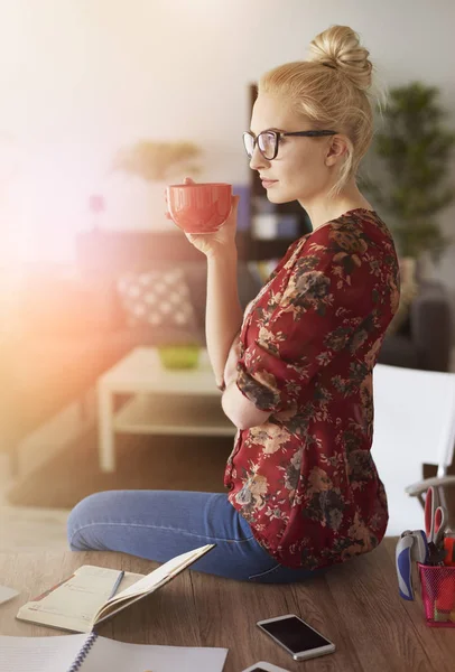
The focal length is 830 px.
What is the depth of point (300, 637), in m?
1.139
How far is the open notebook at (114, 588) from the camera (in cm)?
118.9
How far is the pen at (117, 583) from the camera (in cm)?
128.5
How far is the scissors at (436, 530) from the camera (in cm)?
123.5
